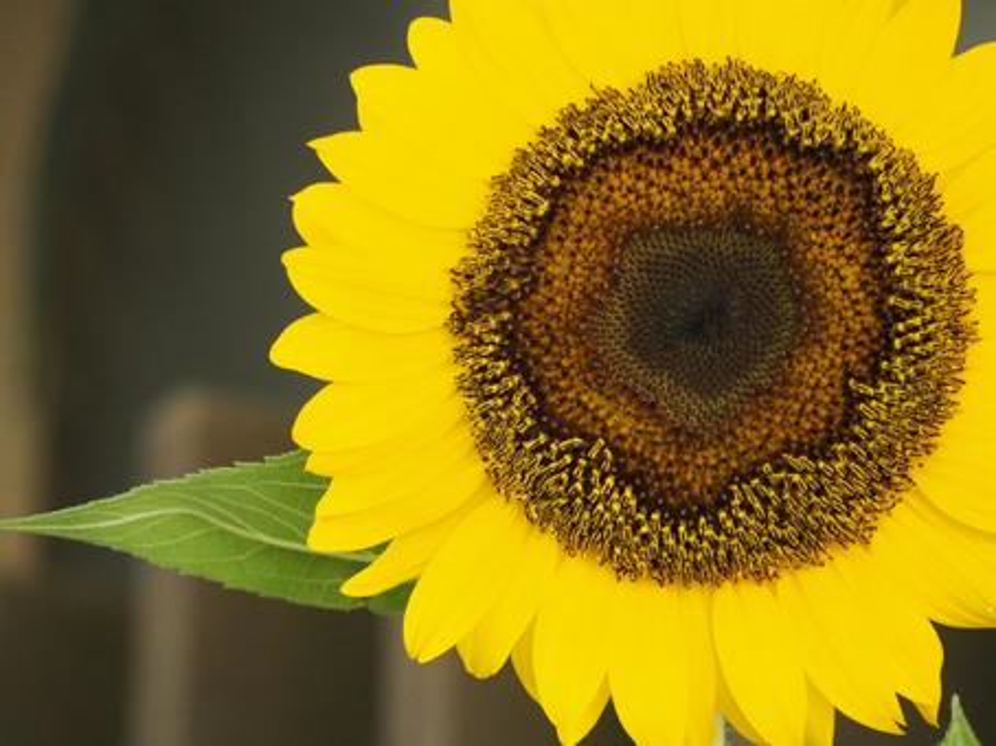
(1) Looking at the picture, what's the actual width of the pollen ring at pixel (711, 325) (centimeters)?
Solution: 10.5
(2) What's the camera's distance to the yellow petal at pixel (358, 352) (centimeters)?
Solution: 50.3
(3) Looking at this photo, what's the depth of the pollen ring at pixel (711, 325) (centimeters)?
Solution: 51.7
